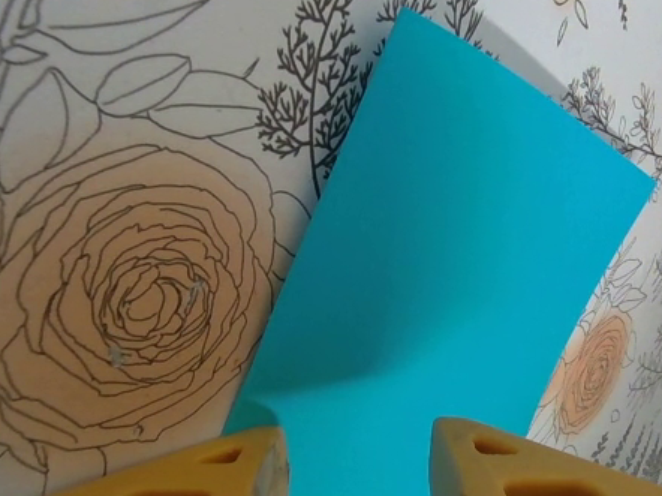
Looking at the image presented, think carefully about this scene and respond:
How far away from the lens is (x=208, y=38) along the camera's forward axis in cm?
6.6

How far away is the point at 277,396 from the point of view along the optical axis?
90 millimetres

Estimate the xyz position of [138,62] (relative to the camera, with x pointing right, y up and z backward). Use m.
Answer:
(-0.020, 0.020, -0.062)

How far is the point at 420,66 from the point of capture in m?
0.085

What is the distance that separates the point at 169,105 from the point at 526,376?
0.105 m

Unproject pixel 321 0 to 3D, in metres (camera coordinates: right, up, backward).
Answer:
(-0.001, 0.031, -0.074)

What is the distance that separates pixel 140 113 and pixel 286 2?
2.3 centimetres

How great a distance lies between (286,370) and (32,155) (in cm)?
4.8

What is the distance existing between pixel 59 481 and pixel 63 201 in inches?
1.38

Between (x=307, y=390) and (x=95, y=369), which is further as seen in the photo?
(x=307, y=390)

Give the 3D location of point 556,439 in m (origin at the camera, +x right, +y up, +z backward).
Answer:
(0.066, -0.056, -0.171)

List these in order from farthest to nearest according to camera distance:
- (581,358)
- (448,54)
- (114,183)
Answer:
(581,358), (448,54), (114,183)

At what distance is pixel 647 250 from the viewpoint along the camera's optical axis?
0.563 ft

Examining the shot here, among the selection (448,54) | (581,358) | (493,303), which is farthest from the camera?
(581,358)

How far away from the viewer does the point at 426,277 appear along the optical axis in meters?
0.102

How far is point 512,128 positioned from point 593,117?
3.6 cm

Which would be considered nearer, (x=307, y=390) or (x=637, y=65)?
(x=307, y=390)

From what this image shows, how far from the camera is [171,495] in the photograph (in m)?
0.073

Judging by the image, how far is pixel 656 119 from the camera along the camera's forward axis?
147 mm

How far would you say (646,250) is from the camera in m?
0.171

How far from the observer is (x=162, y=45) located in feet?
0.206

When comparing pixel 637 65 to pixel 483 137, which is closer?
pixel 483 137

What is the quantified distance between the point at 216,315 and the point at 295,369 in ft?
0.059
